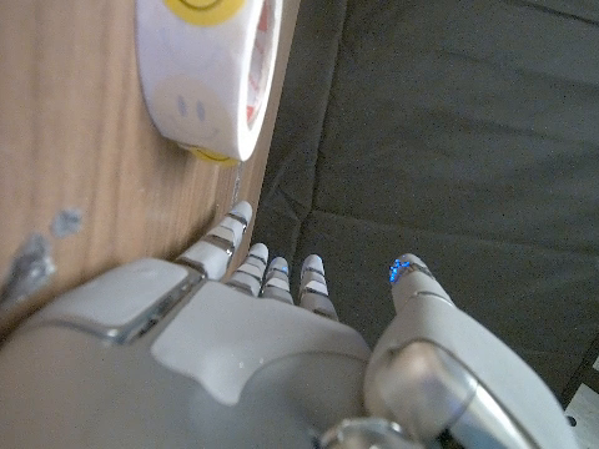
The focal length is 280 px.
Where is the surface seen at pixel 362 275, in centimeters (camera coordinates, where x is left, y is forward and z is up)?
(-12.9, 56.5, -9.6)

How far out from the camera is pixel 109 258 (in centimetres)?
8.3

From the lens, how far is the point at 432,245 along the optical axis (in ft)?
1.774

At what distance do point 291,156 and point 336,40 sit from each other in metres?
0.191

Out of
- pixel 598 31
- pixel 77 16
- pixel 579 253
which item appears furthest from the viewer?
pixel 579 253

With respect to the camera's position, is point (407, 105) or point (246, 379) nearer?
point (246, 379)

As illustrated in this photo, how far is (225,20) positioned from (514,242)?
0.632 meters

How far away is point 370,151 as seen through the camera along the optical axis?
0.510 m

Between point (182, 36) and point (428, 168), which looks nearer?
point (182, 36)

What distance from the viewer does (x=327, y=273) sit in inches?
22.41

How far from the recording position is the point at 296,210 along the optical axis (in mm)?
546

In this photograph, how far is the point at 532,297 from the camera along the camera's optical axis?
0.550 metres

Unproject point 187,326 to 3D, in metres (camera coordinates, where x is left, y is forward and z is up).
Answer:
(0.025, 0.062, -0.021)

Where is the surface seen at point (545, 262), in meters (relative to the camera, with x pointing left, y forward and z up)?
(-0.474, 0.532, -0.068)

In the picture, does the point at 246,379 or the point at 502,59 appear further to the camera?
the point at 502,59

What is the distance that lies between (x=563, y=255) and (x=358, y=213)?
0.394 meters

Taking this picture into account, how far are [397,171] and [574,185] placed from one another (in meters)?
0.311

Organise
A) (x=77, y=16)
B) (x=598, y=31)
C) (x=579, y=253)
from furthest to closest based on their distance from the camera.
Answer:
1. (x=579, y=253)
2. (x=598, y=31)
3. (x=77, y=16)

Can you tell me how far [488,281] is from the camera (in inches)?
21.60

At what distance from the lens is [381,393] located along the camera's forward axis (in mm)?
56

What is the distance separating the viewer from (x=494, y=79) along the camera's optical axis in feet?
1.538

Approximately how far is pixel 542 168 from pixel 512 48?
0.644ft

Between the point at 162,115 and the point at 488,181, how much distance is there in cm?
57.2
